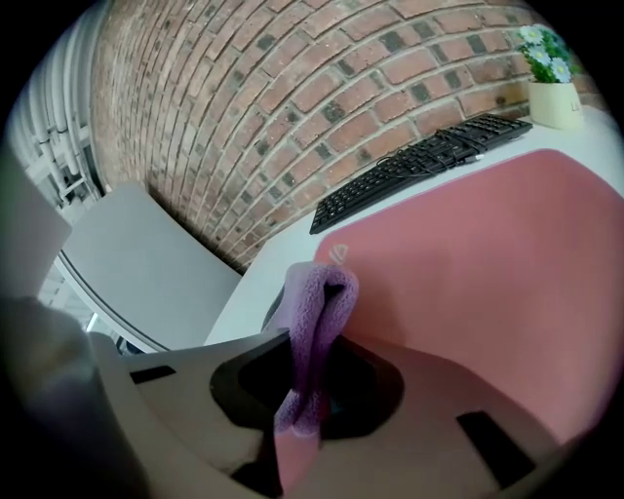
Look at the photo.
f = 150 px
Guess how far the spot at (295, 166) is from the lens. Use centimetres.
34.8 cm from the camera.
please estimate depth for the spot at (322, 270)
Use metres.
Its depth is about 0.083 m.
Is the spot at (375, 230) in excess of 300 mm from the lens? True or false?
false
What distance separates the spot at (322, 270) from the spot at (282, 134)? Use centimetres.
The distance is about 37.5 cm.
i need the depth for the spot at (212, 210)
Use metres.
That's 0.544 m.
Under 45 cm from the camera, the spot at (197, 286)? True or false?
false
